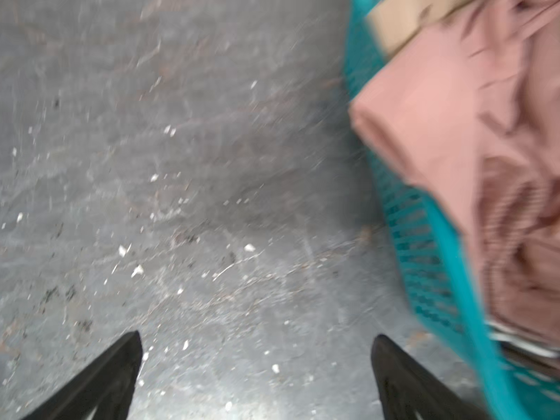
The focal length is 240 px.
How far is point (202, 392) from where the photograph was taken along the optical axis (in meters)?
0.20

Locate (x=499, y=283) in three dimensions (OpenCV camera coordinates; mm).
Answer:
(139, 44, 164)

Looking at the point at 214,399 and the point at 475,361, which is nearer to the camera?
the point at 475,361

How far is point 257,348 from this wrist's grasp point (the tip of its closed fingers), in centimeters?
14.2

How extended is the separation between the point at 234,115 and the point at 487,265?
24.6 centimetres

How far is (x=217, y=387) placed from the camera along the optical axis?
206mm

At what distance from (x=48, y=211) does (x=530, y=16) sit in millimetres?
483

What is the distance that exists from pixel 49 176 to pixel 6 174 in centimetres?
4.5

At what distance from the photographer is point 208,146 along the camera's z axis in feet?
0.82

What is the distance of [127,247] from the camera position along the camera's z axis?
22.0 cm

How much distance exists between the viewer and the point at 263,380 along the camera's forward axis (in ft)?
0.70

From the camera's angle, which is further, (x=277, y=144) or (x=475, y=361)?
(x=277, y=144)

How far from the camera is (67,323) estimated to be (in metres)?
0.20

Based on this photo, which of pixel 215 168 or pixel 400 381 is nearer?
pixel 400 381

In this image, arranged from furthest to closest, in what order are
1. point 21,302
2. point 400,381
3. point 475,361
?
point 21,302 → point 475,361 → point 400,381

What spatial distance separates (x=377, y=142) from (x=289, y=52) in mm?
206

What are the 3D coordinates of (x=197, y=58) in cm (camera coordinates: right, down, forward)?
(-9.9, -17.0, 27.2)

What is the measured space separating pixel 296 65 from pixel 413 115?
195 millimetres

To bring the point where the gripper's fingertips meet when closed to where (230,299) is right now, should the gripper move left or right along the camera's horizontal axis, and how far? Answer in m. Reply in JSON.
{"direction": "left", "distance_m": 0.038}

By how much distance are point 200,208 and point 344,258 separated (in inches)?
6.07

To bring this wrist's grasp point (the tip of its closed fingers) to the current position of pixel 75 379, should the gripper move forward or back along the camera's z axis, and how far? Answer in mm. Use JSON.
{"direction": "back", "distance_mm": 33}

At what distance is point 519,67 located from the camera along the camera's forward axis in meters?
0.23

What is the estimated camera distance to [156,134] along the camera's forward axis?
0.812ft

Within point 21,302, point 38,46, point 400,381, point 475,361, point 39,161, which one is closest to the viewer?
point 400,381

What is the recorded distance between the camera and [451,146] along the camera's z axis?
140 mm

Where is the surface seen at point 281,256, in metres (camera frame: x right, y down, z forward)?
(0.001, 0.043, 0.237)

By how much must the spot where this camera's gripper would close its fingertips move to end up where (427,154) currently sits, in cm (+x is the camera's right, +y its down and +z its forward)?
(9.0, -7.9, 4.2)
